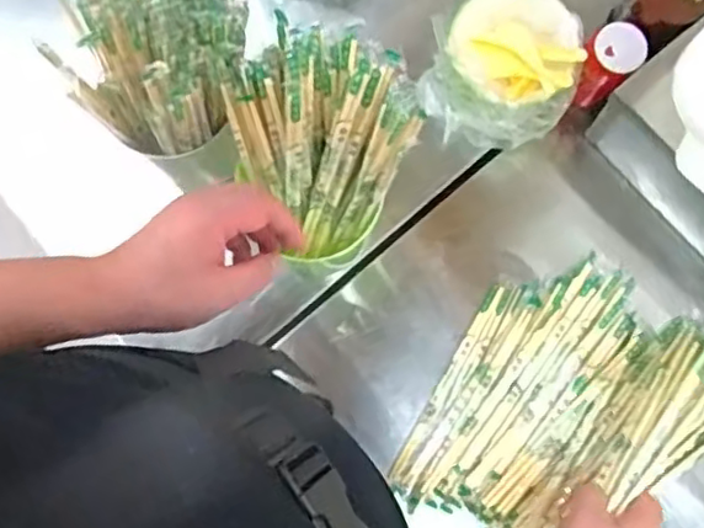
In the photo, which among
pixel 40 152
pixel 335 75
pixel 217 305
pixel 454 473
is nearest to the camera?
pixel 217 305

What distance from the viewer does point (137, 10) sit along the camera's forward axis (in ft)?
1.73

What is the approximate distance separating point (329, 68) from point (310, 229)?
5.34 inches

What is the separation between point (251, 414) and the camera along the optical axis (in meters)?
0.37

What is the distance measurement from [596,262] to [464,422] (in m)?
0.18

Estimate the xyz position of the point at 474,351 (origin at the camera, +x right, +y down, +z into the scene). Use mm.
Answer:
(108, 77, 672)

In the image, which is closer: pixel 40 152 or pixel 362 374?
pixel 362 374

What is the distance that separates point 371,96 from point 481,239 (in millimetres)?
218

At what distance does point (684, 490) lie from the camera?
65.8 centimetres

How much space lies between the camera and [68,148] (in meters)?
0.81

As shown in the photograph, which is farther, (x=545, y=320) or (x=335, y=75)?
(x=545, y=320)

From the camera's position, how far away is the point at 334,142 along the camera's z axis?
554 millimetres

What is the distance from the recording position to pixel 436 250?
699 millimetres

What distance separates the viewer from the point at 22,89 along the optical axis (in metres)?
0.78

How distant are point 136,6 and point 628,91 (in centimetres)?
39.2

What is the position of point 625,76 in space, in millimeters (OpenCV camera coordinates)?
(230, -157, 639)

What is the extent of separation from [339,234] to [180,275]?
0.603ft

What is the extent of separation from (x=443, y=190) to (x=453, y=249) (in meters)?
0.06

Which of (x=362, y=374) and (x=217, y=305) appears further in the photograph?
(x=362, y=374)

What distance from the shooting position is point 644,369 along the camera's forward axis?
2.154 ft

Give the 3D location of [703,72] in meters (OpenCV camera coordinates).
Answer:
(0.214, -0.117, 0.463)

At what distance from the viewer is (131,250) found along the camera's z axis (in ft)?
1.52

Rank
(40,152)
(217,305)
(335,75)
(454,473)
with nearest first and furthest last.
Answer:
(217,305) < (335,75) < (454,473) < (40,152)
